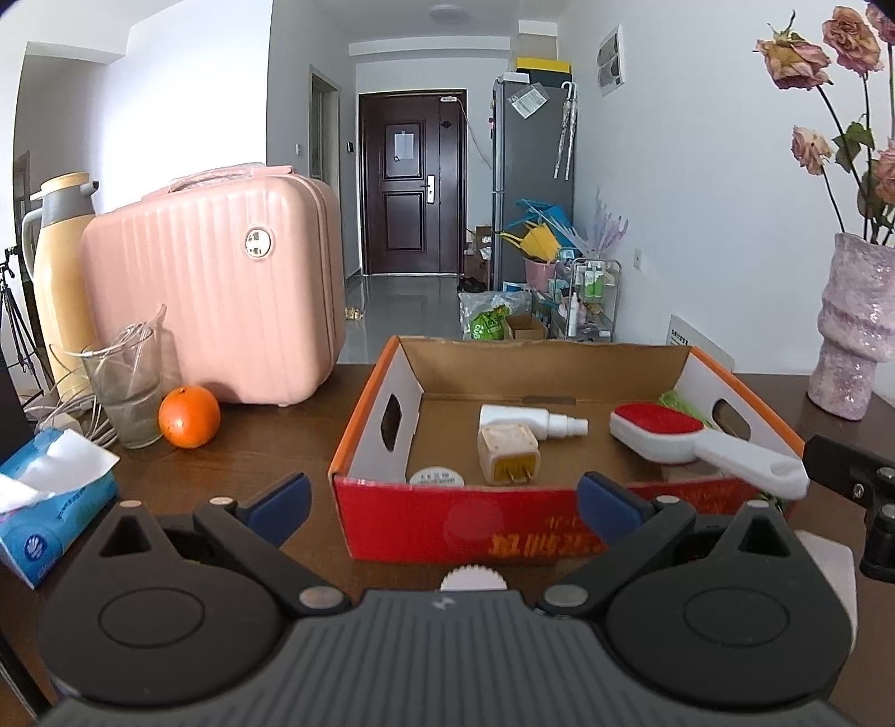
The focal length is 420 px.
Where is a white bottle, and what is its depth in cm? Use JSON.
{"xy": [545, 425], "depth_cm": 35.3}
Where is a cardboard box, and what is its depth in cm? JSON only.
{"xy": [414, 418], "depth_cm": 38.8}
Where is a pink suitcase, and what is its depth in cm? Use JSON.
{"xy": [240, 248], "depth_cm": 33.4}
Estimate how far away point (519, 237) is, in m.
2.643
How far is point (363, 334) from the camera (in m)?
2.937
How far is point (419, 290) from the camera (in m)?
3.996
